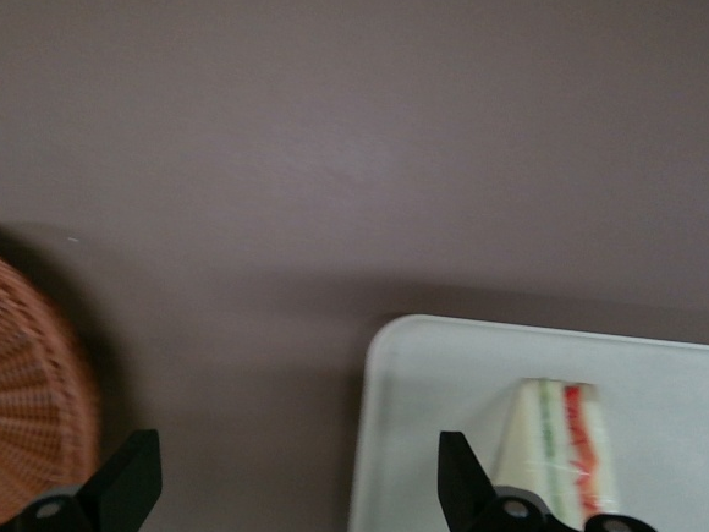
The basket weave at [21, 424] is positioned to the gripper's left.
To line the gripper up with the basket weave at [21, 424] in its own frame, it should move 22 cm to the left and 8 cm down.
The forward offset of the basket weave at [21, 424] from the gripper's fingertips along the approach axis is 17 cm.
